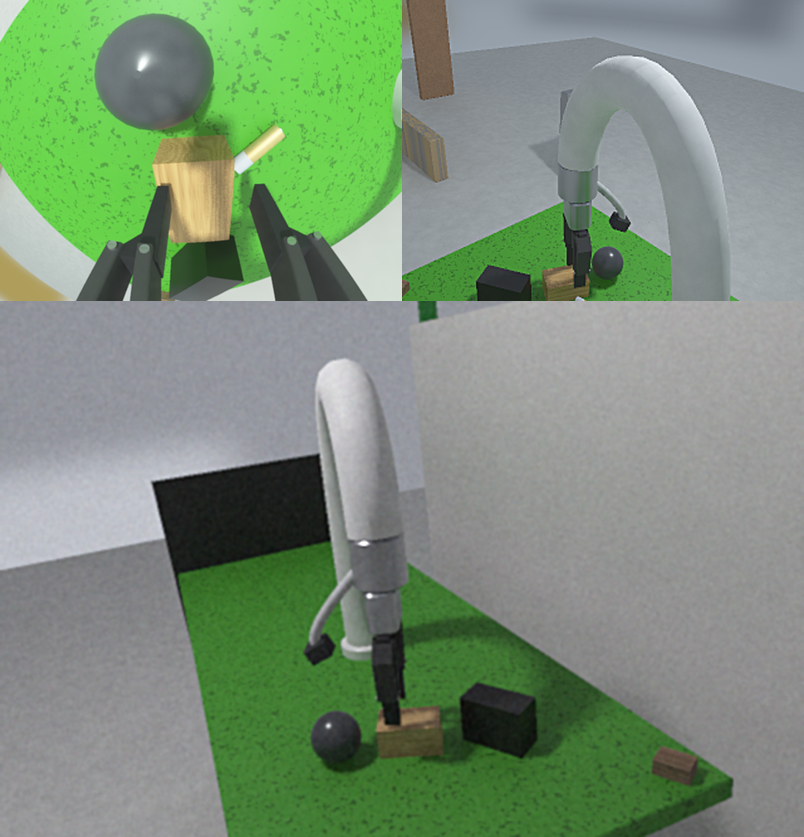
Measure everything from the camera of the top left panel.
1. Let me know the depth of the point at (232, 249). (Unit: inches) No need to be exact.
Roughly 7 in from the viewpoint.
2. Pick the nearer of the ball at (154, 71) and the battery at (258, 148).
The ball, it seems.
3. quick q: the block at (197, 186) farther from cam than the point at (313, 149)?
no
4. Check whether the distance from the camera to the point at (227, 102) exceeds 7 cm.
yes
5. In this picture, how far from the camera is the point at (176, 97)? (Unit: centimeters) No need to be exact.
Roughly 7 cm from the viewpoint.
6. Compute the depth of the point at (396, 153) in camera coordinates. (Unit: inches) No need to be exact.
Approximately 7 in.
